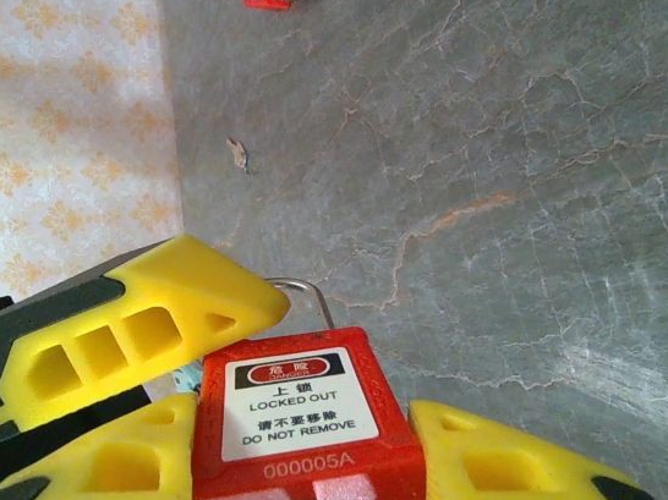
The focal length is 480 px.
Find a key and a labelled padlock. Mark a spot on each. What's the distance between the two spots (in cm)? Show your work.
Key: pixel (236, 152), depth ≈ 48.4 cm
Labelled padlock: pixel (310, 456), depth ≈ 7.5 cm
Difference in the image plane ≈ 15.0 cm
Depth difference = 48.4 - 7.5 = 40.9 cm
Distance = √(difference in the image plane² + depth difference²) = √(15.0² + 40.9²) = 43.6 cm
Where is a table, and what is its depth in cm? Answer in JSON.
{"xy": [508, 138], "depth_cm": 20.8}
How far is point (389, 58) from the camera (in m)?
0.267
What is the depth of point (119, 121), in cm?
71.7
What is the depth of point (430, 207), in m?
0.255
